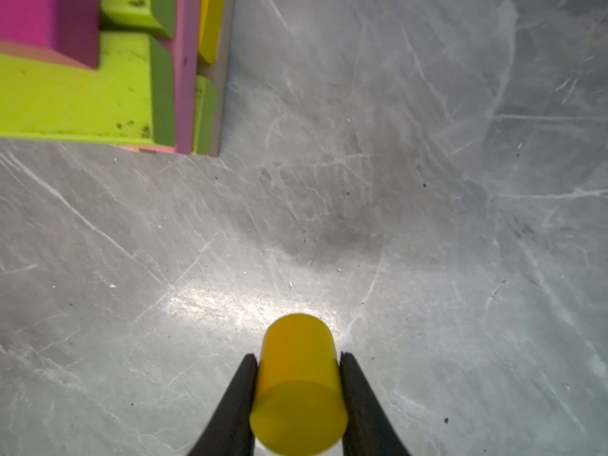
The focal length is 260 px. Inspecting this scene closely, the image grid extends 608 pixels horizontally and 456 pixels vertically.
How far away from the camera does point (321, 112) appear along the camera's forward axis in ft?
0.440

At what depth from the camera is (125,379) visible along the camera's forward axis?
0.165 meters

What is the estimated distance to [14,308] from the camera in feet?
0.510

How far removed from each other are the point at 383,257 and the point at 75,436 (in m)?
0.233

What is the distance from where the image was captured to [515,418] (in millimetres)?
171

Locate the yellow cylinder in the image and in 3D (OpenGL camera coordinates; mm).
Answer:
[298, 387], at (-2, -43, -75)

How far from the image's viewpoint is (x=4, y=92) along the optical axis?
77 millimetres

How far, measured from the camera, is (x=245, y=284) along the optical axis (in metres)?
0.153

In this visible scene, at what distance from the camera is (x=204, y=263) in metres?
0.150

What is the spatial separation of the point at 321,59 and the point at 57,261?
186 millimetres

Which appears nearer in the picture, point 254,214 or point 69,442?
point 254,214

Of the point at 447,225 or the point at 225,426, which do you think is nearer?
the point at 225,426

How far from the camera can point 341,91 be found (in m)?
0.132

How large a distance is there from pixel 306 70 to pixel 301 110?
0.062 feet

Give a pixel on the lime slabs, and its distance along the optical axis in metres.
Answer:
[57, 86], 0.076 metres

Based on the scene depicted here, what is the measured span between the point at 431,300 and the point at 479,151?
0.272ft

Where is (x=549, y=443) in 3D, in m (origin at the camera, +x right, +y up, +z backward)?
(0.160, -0.132, -0.175)

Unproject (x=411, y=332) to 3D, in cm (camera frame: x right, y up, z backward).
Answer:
(6.5, -5.9, -15.9)

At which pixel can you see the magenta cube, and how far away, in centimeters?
[21,27], 6.0 centimeters

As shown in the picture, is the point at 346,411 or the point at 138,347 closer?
the point at 346,411
